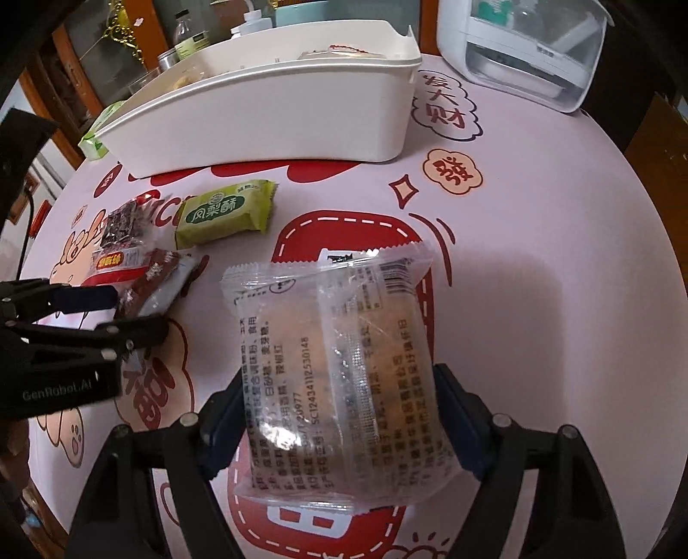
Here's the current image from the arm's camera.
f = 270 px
Of the white bin @ (275, 107) and the spot at pixel (363, 139), the more remote from the camera is the spot at pixel (363, 139).
Seen from the camera, the spot at pixel (235, 508) lies at a depth of 97 mm.
From the lens, the counter @ (538, 266) is about 141 mm away.
From the viewpoint of this photo, the spot at pixel (463, 206) is 162 mm away.
The z-distance from the camera to the spot at pixel (226, 256) is 157 mm.
